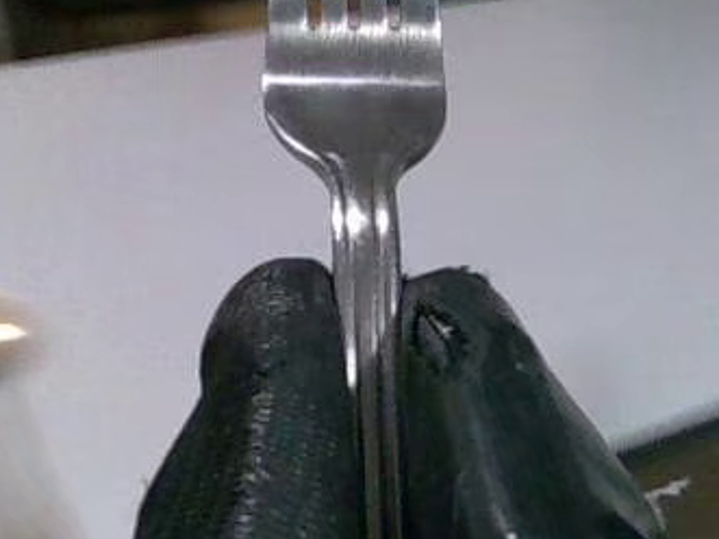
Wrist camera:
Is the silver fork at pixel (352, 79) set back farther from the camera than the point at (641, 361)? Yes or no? no
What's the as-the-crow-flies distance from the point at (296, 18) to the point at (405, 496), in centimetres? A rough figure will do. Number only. 7
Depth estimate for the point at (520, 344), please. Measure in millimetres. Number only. 78
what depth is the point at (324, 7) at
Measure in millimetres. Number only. 122
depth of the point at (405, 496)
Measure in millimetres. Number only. 71
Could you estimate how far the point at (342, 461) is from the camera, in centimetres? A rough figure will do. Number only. 7
